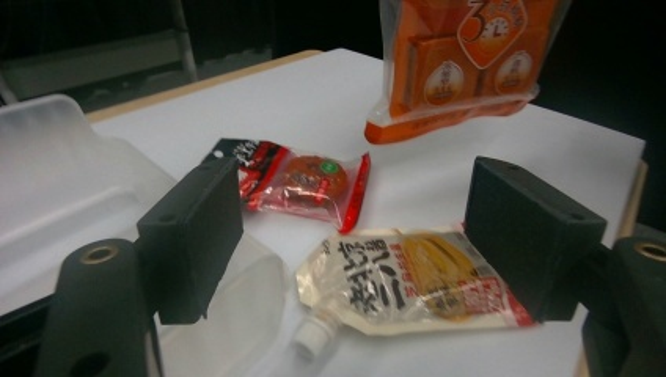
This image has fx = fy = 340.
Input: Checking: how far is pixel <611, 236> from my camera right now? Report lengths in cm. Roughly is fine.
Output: About 29 centimetres.
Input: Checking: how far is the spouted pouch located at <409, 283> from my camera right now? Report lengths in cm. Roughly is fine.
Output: About 23 centimetres.
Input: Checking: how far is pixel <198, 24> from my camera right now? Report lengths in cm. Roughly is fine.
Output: About 215 centimetres.
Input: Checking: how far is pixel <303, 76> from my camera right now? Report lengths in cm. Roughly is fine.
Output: About 55 centimetres.
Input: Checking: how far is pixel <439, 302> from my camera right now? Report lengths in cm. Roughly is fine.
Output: About 22 centimetres.
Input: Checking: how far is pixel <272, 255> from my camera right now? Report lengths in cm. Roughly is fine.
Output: About 15 centimetres.
